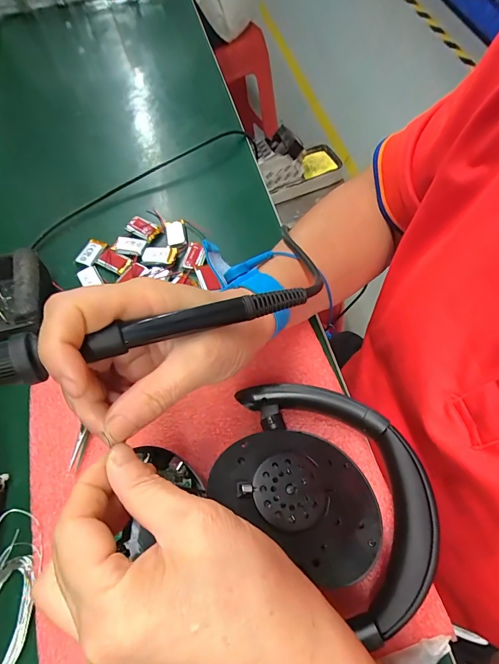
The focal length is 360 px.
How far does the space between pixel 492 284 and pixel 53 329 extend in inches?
8.55

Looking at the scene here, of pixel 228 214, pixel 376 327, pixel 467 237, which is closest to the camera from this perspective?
pixel 467 237

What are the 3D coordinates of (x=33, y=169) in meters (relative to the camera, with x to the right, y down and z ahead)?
(-0.519, -0.381, 0.922)

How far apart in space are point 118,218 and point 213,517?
362 mm

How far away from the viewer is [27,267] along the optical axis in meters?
0.31

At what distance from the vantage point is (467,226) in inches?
8.68

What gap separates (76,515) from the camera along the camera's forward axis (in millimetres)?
133

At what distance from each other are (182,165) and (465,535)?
0.42 m

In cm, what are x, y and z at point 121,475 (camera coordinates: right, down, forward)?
(-5.6, 6.3, 15.0)

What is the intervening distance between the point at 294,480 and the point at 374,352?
16.7cm

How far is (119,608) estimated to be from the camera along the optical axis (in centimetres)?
10.5

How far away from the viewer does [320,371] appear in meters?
0.27

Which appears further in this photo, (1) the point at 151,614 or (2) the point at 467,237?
(2) the point at 467,237

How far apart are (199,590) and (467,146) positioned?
266mm

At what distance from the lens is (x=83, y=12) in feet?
2.26

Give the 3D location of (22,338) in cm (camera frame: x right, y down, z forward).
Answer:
(-9.9, 0.4, 15.8)

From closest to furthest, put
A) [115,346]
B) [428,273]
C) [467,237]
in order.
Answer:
[115,346], [467,237], [428,273]

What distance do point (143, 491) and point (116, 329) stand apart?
0.07m

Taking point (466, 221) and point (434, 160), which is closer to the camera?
point (466, 221)

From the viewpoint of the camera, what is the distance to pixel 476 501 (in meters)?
0.19

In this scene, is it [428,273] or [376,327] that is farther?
[376,327]

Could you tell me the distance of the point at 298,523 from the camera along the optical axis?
0.595ft

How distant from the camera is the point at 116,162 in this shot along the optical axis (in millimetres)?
985
